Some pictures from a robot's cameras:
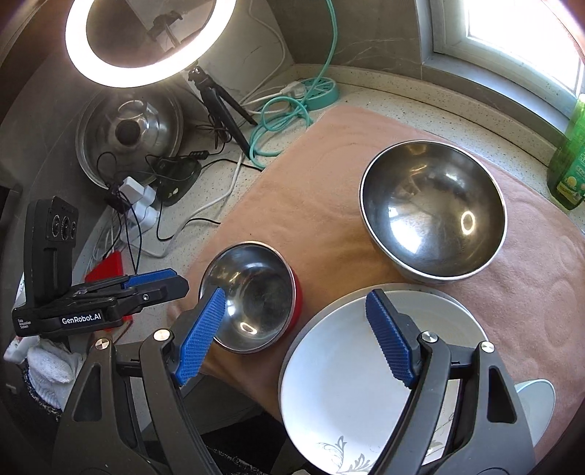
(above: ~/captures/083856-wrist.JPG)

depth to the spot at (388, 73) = 0.367 metres
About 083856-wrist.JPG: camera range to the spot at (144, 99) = 0.442 metres
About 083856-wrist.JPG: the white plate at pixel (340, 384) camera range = 0.169 metres
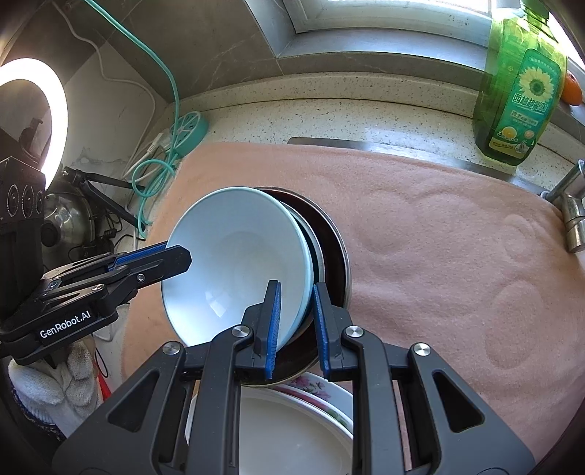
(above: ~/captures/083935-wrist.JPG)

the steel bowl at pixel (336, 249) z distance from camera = 0.133 metres
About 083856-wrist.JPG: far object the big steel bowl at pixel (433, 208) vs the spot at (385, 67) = the spot at (385, 67)
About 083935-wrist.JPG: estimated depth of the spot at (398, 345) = 0.159 metres
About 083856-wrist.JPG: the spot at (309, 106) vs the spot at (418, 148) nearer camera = the spot at (418, 148)
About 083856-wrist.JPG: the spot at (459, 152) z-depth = 0.173 metres
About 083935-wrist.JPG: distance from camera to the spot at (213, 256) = 0.157 metres
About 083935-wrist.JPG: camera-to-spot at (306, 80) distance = 0.308 metres
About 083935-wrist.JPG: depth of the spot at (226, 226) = 0.154 metres
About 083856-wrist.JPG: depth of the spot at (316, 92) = 0.425 metres
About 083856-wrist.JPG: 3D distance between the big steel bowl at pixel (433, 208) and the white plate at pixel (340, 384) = 0.192 metres
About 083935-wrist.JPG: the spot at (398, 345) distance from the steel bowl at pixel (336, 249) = 0.111 metres
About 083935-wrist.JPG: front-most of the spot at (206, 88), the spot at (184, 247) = the spot at (184, 247)
